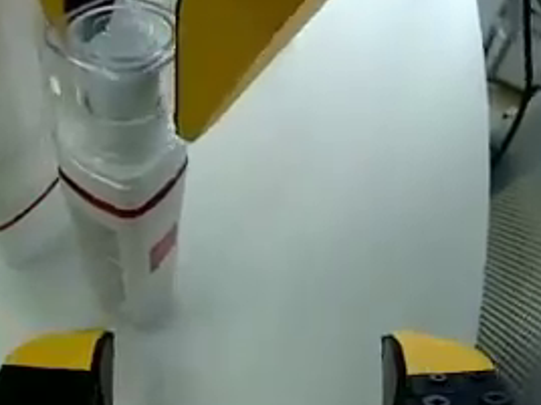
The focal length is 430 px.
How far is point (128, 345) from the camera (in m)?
0.15
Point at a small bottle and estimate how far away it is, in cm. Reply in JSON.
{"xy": [122, 154], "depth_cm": 9.2}
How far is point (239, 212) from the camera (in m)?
0.20
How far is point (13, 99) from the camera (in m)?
0.12
